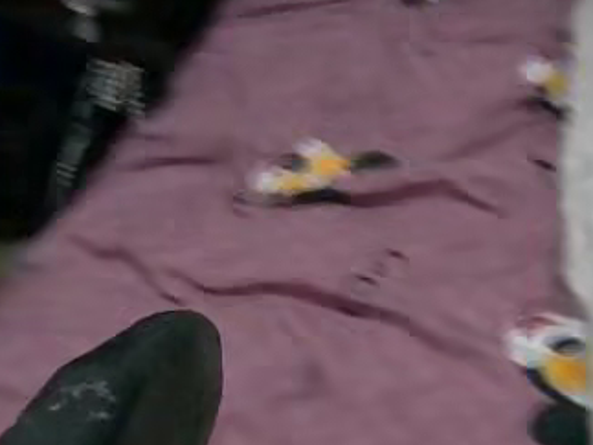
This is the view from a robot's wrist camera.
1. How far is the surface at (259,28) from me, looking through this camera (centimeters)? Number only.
97.6
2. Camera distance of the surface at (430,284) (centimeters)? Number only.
56.3
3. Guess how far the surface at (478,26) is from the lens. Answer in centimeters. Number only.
93.7
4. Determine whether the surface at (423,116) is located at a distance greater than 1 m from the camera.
No
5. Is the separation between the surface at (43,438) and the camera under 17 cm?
Yes
